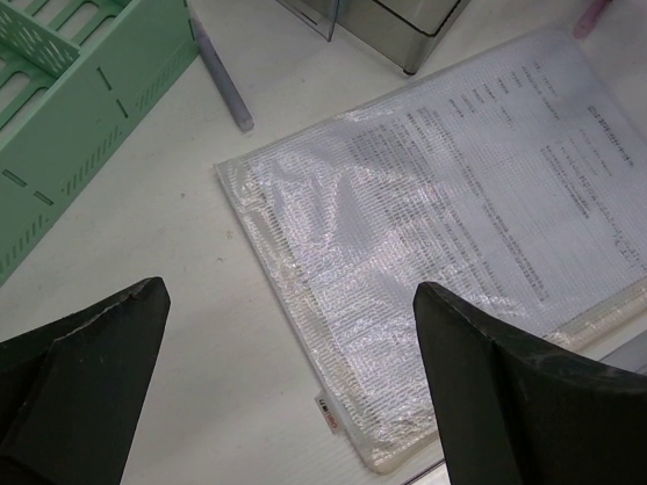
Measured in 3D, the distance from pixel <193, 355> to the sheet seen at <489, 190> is 24.9 cm.
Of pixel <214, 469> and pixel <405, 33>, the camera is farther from pixel <405, 33>.
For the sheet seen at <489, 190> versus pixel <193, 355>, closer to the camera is pixel <193, 355>.
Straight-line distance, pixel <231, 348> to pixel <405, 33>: 26.0 cm.
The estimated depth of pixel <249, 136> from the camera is 34.5 cm.
